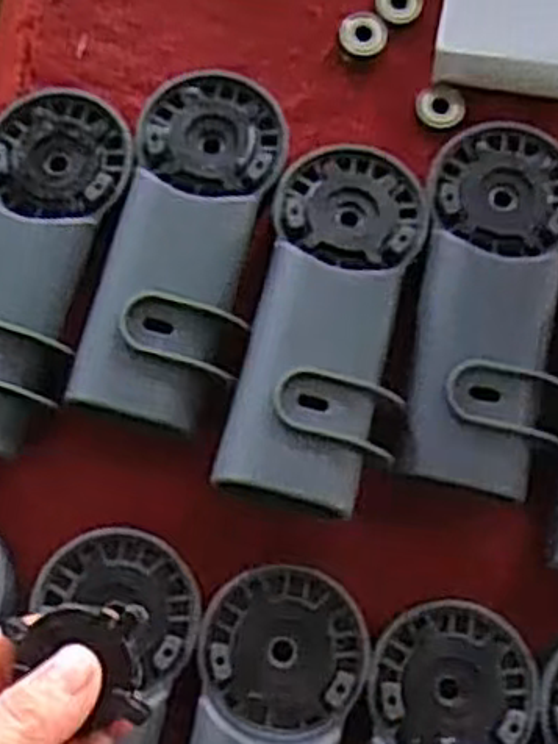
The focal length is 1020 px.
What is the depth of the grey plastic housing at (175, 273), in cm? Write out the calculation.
Edges: (233, 73), (139, 421)
Physical span ≈ 15.0 cm
Apparent span = √((233 − 139)² + (421 − 73)²) = 360 px
Depth = focal length × physical span ÷ apparent span = 1020 × 15.0 ÷ 360 = 42.5 cm
